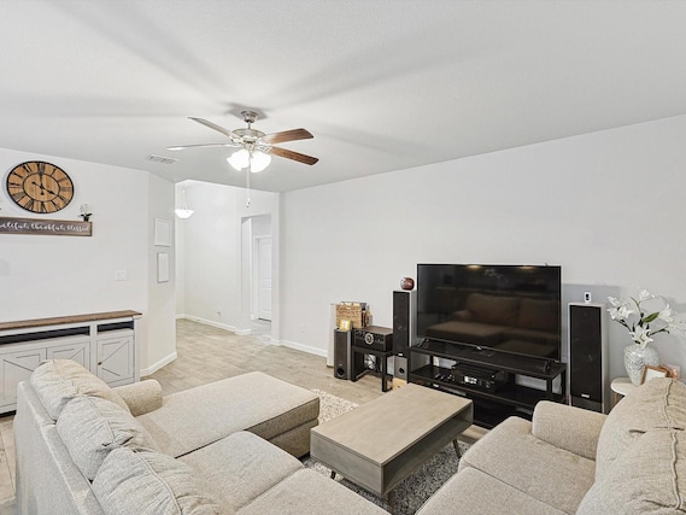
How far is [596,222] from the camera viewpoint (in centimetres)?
314

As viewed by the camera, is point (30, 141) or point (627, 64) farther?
point (30, 141)

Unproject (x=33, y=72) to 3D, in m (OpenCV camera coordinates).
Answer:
(-1.77, -1.06, 2.15)

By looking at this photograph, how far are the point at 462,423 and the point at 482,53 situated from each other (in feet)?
7.94

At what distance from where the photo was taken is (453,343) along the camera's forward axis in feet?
12.1

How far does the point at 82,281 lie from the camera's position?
13.8 ft

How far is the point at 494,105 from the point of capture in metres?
2.59

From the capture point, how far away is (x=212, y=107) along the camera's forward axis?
264 centimetres

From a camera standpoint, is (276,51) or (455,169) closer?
(276,51)

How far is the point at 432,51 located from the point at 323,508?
7.23 ft

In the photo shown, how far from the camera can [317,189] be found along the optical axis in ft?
18.0

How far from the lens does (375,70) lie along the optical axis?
83.3 inches

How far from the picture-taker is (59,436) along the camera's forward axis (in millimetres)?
1552

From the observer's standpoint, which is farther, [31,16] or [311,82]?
[311,82]

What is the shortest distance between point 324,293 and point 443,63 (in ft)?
12.6

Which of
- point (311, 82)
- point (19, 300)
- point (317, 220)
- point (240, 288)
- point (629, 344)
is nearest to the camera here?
point (311, 82)

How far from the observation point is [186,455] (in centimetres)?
196

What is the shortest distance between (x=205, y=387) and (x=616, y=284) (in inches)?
135

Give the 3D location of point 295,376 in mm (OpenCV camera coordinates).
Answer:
(-577, 1467, 4550)

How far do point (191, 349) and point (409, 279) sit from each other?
3.84 meters

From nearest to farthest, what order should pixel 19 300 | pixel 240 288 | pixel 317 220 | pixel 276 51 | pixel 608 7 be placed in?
pixel 608 7 < pixel 276 51 < pixel 19 300 < pixel 317 220 < pixel 240 288

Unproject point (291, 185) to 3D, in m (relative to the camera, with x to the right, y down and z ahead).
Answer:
(-0.76, -1.06, 5.41)

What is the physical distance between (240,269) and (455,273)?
4.56m
